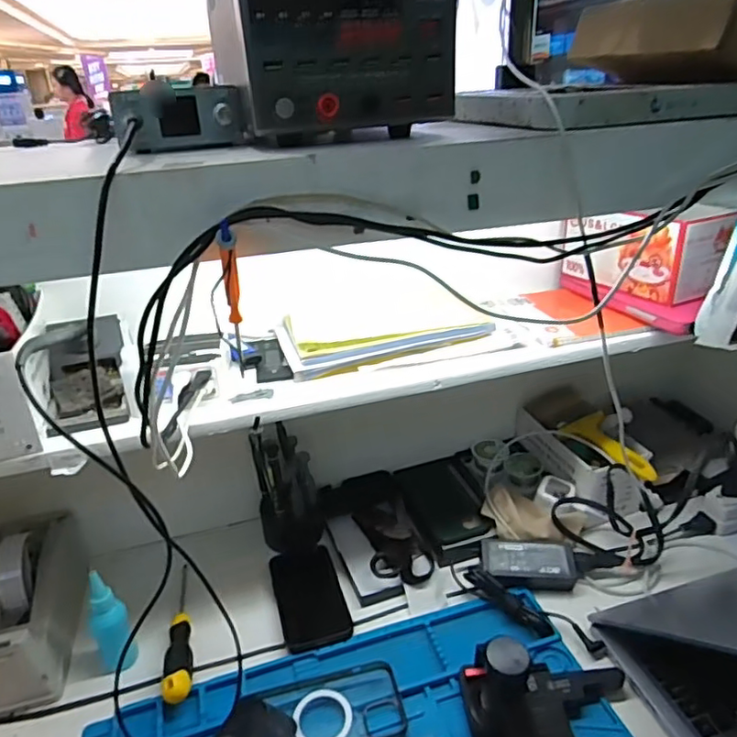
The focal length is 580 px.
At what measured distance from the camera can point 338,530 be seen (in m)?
0.78

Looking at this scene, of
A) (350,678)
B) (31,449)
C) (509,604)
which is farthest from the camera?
(509,604)

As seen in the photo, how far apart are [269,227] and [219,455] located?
48.7cm

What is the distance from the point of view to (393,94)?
40.0 centimetres

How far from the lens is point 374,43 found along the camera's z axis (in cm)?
38.1

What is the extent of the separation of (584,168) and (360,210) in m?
0.17

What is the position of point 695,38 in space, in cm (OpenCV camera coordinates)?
(24.8, -25.0, 44.1)

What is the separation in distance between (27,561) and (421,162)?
0.58 m

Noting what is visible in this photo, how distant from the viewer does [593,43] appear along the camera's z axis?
1.768ft

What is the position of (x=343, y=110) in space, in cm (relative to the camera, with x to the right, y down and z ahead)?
(-1.7, -17.3, 39.0)

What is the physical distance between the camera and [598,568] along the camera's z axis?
690 mm

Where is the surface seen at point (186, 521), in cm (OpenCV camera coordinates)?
(-24.4, 20.5, 77.9)

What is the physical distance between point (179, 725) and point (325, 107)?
1.841 ft

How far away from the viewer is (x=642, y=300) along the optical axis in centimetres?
67.6

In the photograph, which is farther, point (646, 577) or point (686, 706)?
point (646, 577)

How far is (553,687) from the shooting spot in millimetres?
552

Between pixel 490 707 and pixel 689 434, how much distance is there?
20.64 inches

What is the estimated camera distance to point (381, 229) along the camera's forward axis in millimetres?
386

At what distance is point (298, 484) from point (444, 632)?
9.38 inches

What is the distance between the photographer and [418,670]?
586 mm

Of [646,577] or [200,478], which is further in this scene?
[200,478]

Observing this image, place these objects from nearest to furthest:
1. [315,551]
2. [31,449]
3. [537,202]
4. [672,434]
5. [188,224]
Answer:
[188,224] < [537,202] < [31,449] < [315,551] < [672,434]

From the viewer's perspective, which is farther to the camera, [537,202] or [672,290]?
[672,290]
